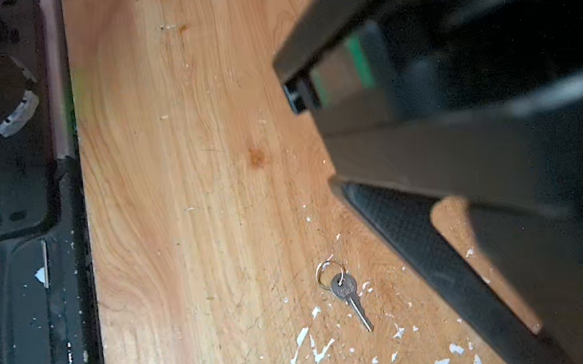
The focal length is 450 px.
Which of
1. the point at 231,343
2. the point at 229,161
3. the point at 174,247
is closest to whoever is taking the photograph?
the point at 231,343

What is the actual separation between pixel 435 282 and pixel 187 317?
0.216 m

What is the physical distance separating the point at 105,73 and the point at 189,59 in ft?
0.204

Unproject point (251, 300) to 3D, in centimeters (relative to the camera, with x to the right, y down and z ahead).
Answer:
(-2.4, 7.1, 28.6)

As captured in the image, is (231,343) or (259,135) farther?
(259,135)

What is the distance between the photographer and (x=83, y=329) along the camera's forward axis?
0.958 ft

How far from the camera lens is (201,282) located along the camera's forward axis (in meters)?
0.296

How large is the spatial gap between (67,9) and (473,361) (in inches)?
15.91

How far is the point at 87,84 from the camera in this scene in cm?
38.1

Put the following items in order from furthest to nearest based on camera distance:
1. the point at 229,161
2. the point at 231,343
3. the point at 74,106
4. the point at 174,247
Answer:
1. the point at 74,106
2. the point at 229,161
3. the point at 174,247
4. the point at 231,343

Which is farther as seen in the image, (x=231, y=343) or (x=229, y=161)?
(x=229, y=161)

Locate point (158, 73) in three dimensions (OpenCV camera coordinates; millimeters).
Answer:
(-97, -75, 381)

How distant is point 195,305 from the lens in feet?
0.948

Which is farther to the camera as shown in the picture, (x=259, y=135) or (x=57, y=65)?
(x=57, y=65)

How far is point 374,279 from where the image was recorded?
11.17 inches

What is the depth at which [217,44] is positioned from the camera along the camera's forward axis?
15.38 inches

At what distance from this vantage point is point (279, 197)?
32.0 centimetres

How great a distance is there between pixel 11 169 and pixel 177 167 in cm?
10.7

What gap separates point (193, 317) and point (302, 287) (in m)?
0.069

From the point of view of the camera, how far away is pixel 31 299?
30.5 centimetres

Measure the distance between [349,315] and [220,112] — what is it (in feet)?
0.571

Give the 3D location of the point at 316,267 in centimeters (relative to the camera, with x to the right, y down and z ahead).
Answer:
(1.8, 5.3, 29.2)

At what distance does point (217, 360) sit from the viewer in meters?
0.271
